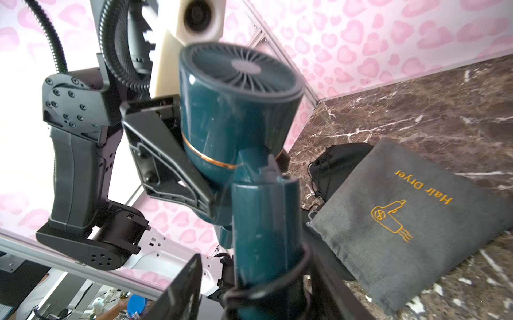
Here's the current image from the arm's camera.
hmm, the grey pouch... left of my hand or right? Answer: Right.
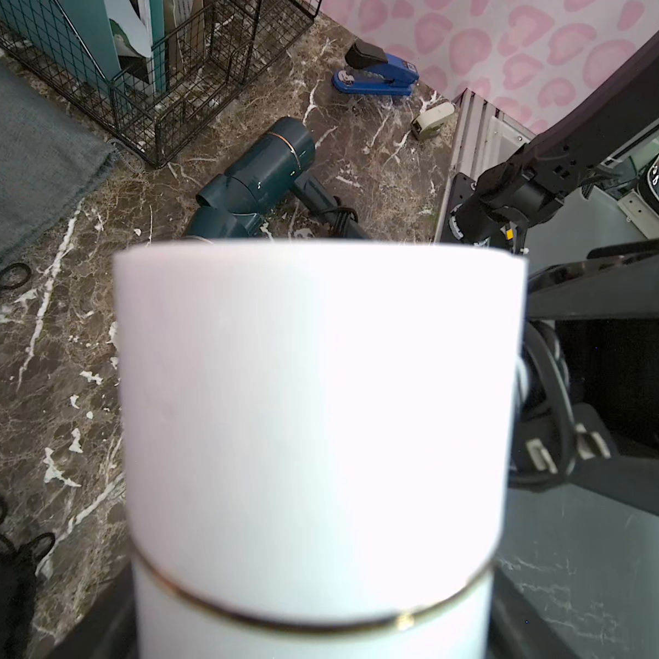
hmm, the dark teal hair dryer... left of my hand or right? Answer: Left.
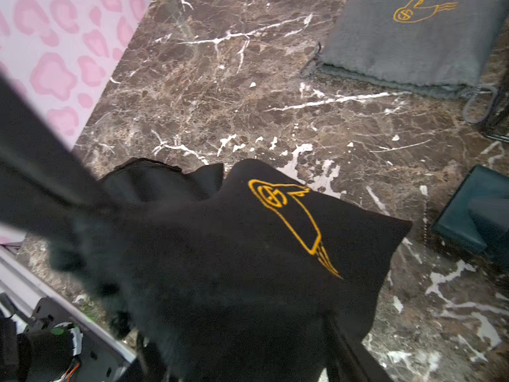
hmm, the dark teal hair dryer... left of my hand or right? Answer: Right.
